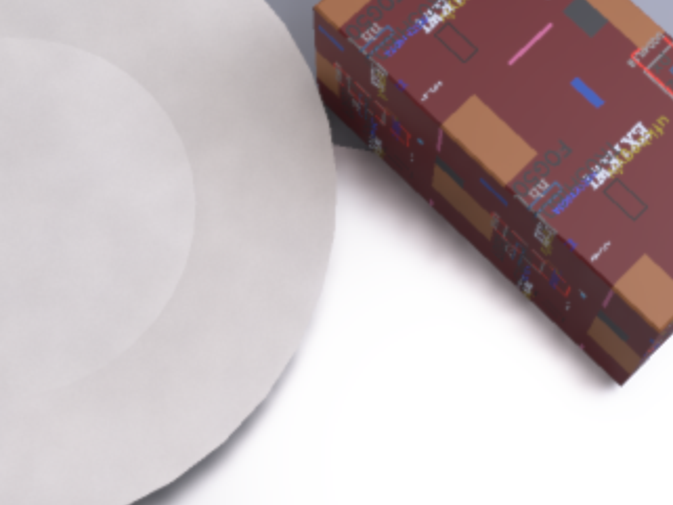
1. Camera-to-surface at x=210, y=445 range in centimetres? A rough figure will do. Just the number.
49
2. I'd like the distance from the camera to the box at x=552, y=122. (Unit: centimetres) A rough figure will do. Just the number.
47
3. Checking: how far is the surface at x=210, y=445 from the box at x=552, y=122 in centimetres? A rough figure will do. Just the number.
13
4. Tell me the distance from the viewpoint to the surface at x=269, y=36. (Unit: centimetres) A rough figure will do. Just the number.
53
5. What's the distance from my viewpoint to the surface at x=271, y=279 in centimetres? A rough figure will do. Just the number.
51
